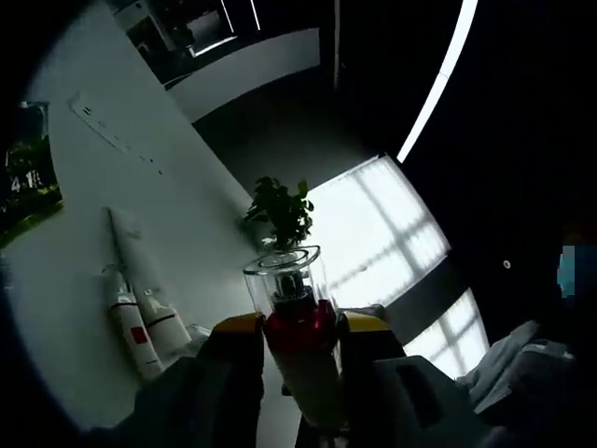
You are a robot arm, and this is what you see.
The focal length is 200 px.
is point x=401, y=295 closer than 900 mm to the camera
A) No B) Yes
A
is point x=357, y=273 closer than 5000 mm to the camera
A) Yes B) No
A
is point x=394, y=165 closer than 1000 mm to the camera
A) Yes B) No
B
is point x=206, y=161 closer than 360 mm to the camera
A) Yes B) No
B
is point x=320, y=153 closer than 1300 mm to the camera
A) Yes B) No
B
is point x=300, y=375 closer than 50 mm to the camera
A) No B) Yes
A
